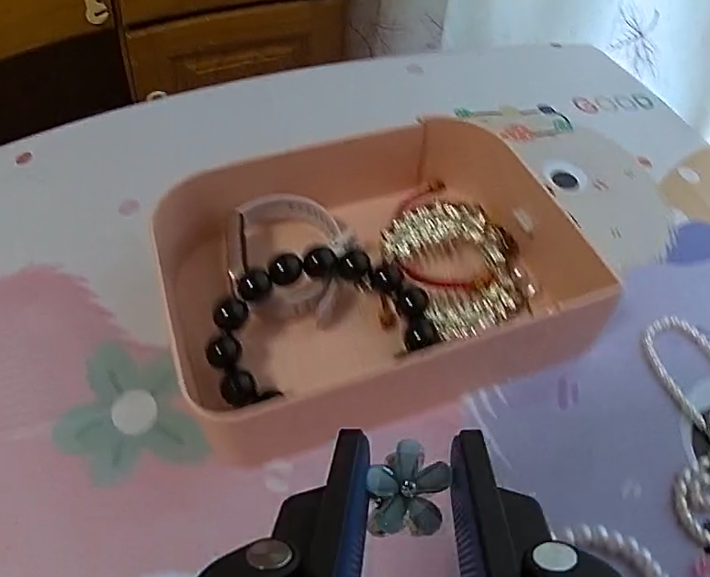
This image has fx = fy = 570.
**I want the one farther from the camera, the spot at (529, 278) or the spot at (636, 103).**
the spot at (636, 103)

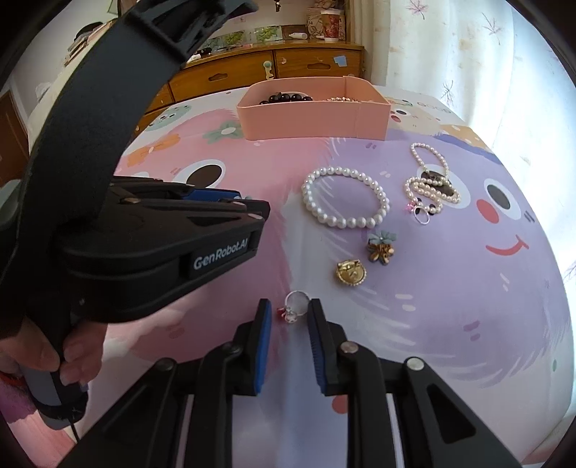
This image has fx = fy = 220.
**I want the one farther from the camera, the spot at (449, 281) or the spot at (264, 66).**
the spot at (264, 66)

